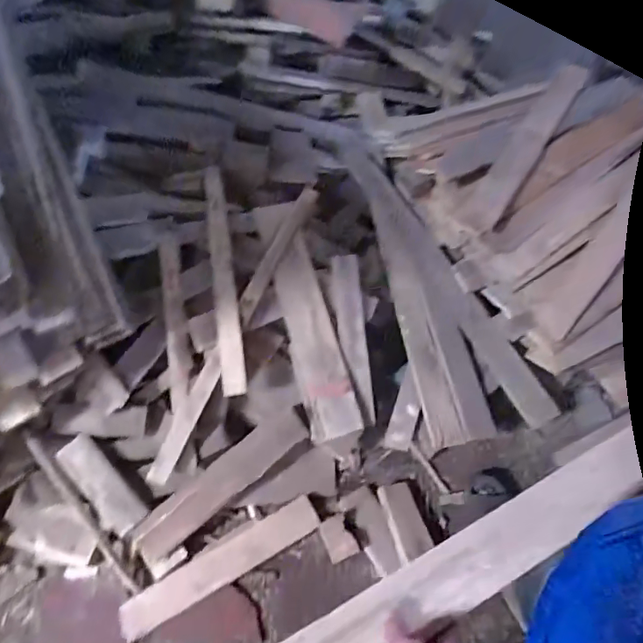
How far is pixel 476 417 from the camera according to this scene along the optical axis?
4.578ft

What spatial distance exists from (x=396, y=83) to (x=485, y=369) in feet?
3.408

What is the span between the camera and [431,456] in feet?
4.480

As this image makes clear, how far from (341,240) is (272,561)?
3.107 feet

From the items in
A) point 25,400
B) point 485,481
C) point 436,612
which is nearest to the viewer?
point 436,612

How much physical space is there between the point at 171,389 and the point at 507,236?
3.402 feet

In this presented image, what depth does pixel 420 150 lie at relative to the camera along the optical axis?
1.491 metres

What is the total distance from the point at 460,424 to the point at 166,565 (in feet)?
2.832

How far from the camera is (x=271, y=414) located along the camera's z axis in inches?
53.21

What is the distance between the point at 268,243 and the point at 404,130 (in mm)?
534

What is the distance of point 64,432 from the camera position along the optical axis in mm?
1308

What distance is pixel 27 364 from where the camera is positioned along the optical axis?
42.51 inches

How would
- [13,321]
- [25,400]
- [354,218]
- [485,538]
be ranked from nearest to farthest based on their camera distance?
[485,538], [13,321], [25,400], [354,218]

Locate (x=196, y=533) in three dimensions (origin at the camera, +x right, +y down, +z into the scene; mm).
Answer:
(-330, 559, 1296)

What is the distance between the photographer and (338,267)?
54.37 inches

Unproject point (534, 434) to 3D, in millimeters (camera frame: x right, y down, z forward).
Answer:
(599, 316, 1379)

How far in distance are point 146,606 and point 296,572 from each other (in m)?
0.371

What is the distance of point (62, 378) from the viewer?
1114 millimetres

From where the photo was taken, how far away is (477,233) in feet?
4.735

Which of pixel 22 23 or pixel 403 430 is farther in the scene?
pixel 22 23

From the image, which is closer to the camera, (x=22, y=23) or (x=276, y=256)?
(x=276, y=256)

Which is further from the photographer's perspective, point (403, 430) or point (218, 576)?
point (403, 430)

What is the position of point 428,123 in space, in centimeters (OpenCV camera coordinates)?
(32.3, -59.5, 147.8)
